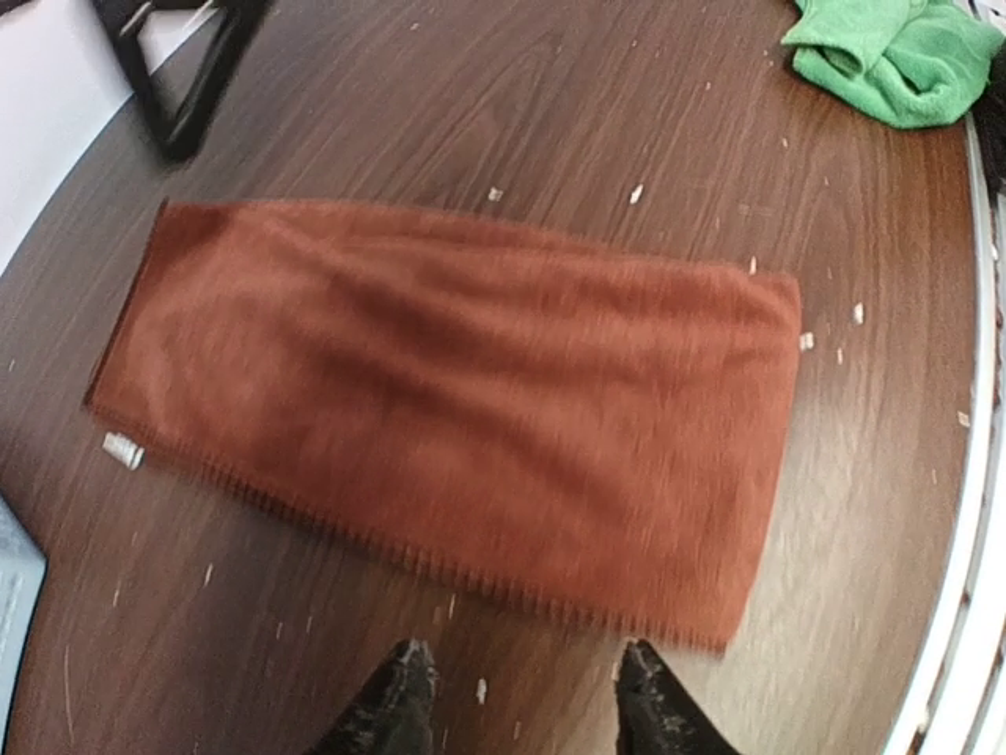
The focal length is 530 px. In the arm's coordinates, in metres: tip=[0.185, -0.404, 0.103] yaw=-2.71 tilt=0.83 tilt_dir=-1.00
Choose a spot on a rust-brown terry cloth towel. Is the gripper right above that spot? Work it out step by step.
Rust-brown terry cloth towel: at (539, 417)
Spot straight below the gripper: (558, 638)
Offset right in the image: about -0.006 m
Offset up in the image: about 0.082 m
Image right, in the arm's axes = (cos(yaw), sin(yaw)) = (cos(-2.71), sin(-2.71)) = (-0.908, -0.418)
Image up, in the arm's axes = (-sin(yaw), cos(yaw)) = (0.418, -0.908)
Move = offset right * image right + offset up * image up = -0.006 * (-0.908, -0.418) + 0.082 * (0.418, -0.908) = (0.040, -0.072) m
Goal = tip + move = (0.185, -0.404) + (0.040, -0.072) = (0.225, -0.476) m
Length of the move = sqrt(0.040^2 + (-0.072)^2) = 0.082 m
Lined up (within 0.02 m)? 0.082 >= 0.02, so no
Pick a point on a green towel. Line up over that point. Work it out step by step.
Green towel: at (906, 62)
Spot straight below the gripper: (558, 638)
Offset right in the image: about 0.228 m
Offset up in the image: about 0.284 m
Image right, in the arm's axes = (cos(yaw), sin(yaw)) = (cos(-2.71), sin(-2.71)) = (-0.908, -0.418)
Image up, in the arm's axes = (-sin(yaw), cos(yaw)) = (0.418, -0.908)
Move = offset right * image right + offset up * image up = 0.228 * (-0.908, -0.418) + 0.284 * (0.418, -0.908) = (-0.088, -0.353) m
Goal = tip + move = (0.185, -0.404) + (-0.088, -0.353) = (0.097, -0.757) m
Length of the move = sqrt((-0.088)^2 + (-0.353)^2) = 0.364 m
Already lined up (within 0.02 m)? 0.364 >= 0.02, so no
